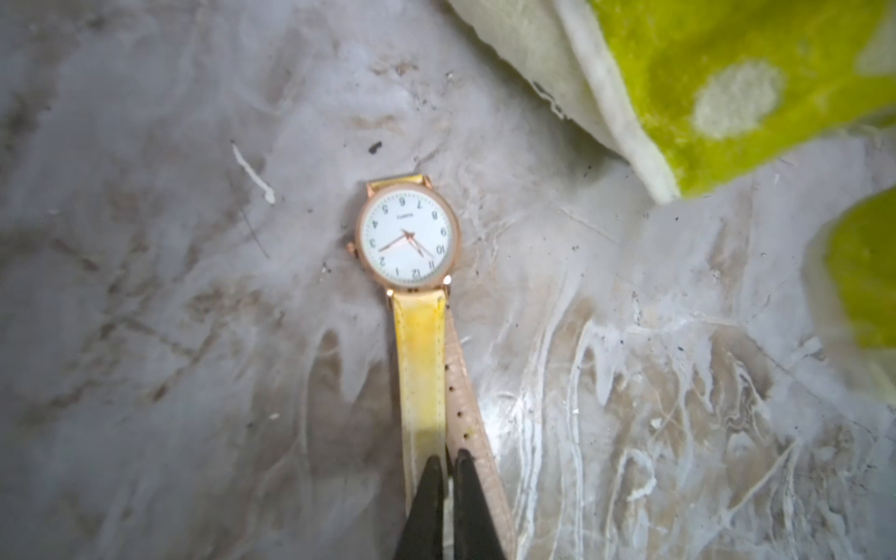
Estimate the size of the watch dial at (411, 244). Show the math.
Actual size ≈ 2.7 cm
Edges: (384, 196), (432, 282)
Apparent size = sqrt((432 - 384)^2 + (282 - 196)^2) = 98 px
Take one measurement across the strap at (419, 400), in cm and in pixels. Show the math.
Actual size ≈ 1.3 cm
Edges: (400, 402), (444, 399)
Apparent size = sqrt((444 - 400)^2 + (402 - 399)^2) = 44 px
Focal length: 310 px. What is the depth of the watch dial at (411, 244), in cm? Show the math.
Depth = focal length * actual size / apparent size = 310 * 2.7 / 98 = 8.5 cm
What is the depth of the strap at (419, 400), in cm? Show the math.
Depth = focal length * actual size / apparent size = 310 * 1.3 / 44 = 9.2 cm
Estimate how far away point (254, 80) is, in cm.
9.2
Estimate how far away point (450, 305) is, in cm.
10.4
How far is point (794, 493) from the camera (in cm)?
14.7
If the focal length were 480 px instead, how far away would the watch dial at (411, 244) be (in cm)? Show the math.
Depth = focal length * actual size / apparent size = 480 * 2.7 / 98 = 13.2 cm
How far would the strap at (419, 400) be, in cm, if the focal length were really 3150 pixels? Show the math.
Depth = focal length * actual size / apparent size = 3150 * 1.3 / 44 = 93.1 cm
